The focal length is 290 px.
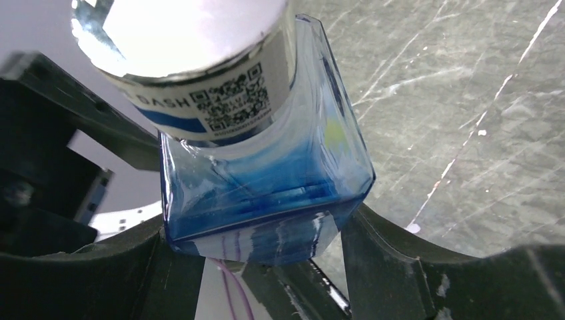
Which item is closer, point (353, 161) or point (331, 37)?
point (353, 161)

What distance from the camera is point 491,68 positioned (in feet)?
0.991

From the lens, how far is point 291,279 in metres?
0.440

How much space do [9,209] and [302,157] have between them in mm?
178

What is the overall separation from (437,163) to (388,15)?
221 millimetres

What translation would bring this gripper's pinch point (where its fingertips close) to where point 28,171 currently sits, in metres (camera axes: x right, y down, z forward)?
(-0.143, -0.012, 0.015)

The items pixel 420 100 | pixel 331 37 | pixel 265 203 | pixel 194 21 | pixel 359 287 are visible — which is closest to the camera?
pixel 194 21

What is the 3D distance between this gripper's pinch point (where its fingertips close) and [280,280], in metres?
0.349

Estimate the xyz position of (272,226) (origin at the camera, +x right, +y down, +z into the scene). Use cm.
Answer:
(-0.5, 2.0, 8.5)

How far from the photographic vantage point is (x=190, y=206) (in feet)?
0.260

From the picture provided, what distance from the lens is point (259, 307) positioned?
18.65 inches

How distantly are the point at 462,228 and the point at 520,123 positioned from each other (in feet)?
0.383

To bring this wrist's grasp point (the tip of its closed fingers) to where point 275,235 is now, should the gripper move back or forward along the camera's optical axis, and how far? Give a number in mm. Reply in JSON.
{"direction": "back", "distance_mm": 56}

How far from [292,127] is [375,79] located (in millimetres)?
352

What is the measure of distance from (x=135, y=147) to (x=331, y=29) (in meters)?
0.387

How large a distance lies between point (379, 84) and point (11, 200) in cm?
38.4

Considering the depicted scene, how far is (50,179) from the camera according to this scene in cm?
17.6

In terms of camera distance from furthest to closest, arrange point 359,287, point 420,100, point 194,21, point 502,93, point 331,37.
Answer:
point 331,37
point 420,100
point 502,93
point 359,287
point 194,21

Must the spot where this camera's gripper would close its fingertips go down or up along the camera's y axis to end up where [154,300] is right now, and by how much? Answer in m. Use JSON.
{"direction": "down", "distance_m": 0.020}

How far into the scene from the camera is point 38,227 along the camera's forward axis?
16.9 centimetres

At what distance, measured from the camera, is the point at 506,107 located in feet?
0.943

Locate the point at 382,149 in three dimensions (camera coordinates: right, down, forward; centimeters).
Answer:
(12.2, -1.2, 37.3)

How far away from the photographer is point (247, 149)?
0.078 meters

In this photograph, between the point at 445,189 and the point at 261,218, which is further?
the point at 445,189

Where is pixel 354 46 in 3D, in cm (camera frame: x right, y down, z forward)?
(10.0, -16.9, 43.3)

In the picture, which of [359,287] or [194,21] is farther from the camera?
[359,287]

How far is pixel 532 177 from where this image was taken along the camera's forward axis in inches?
10.40
